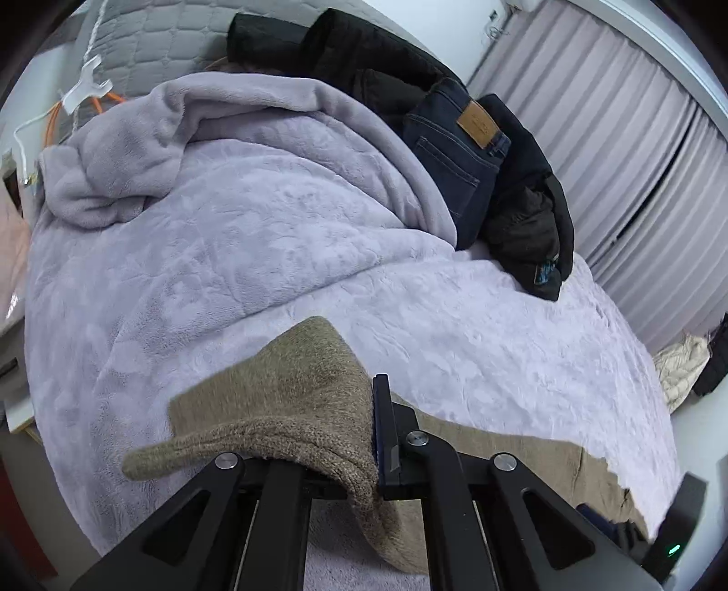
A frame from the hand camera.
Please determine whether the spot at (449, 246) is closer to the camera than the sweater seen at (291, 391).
No
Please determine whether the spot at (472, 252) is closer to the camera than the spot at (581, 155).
Yes
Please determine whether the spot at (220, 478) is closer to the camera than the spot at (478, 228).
Yes
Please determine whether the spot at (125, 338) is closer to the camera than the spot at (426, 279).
Yes
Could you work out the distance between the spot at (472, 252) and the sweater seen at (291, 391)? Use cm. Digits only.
49.5
